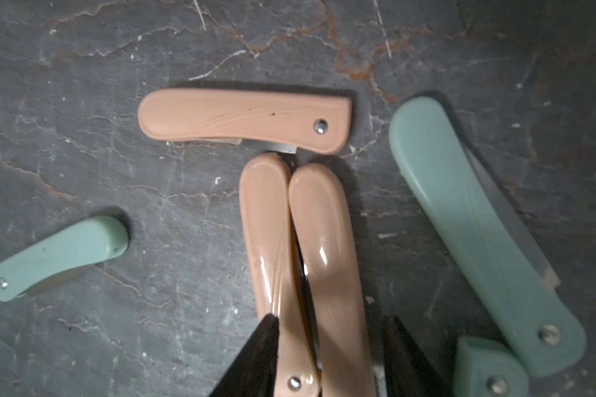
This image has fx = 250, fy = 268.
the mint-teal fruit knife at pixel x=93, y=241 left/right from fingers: 12 cm to the left.
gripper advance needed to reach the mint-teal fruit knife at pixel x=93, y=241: 4 cm.
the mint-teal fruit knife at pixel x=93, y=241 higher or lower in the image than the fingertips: Higher.
